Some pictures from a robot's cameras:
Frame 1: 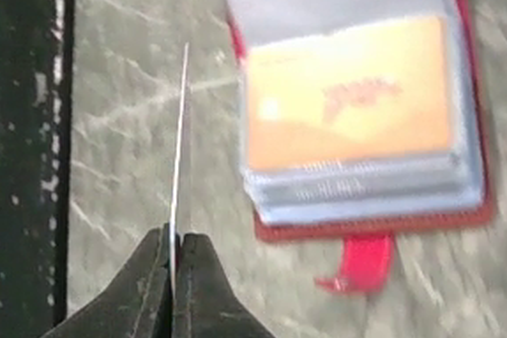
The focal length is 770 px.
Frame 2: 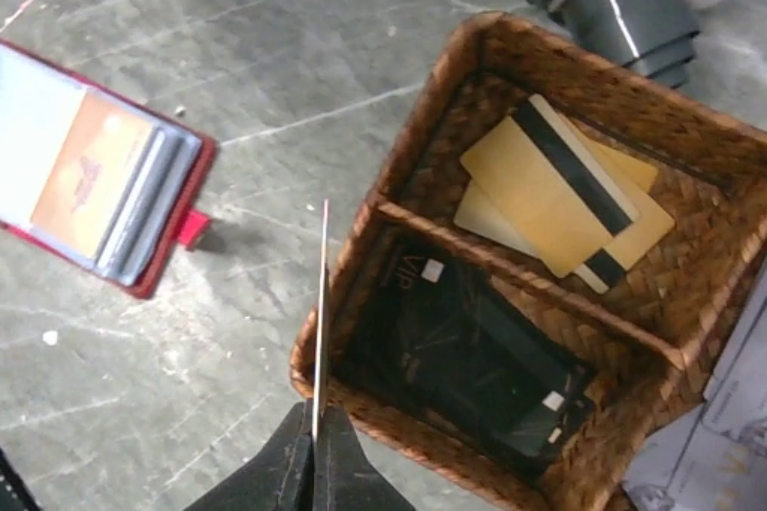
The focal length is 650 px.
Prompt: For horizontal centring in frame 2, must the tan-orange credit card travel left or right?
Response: right

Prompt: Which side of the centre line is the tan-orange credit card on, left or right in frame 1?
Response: right

